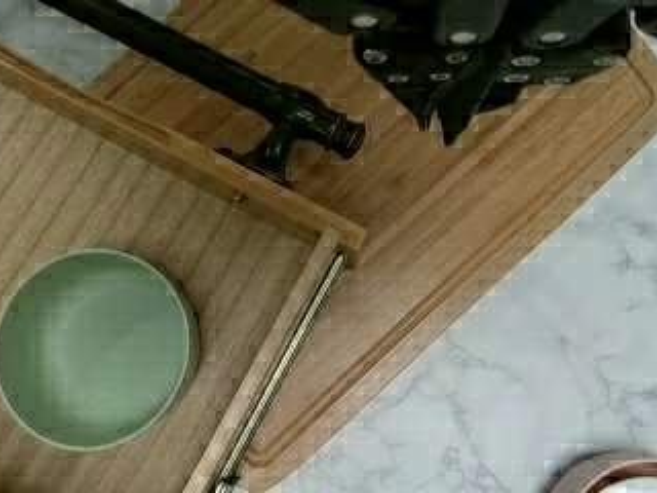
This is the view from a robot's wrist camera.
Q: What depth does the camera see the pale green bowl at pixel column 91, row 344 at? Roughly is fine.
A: about 0.41 meters
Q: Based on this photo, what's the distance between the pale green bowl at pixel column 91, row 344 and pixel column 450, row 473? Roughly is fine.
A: about 0.25 meters
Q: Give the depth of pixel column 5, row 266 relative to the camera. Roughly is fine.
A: about 0.41 meters
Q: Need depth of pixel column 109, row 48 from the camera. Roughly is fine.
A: about 0.46 meters
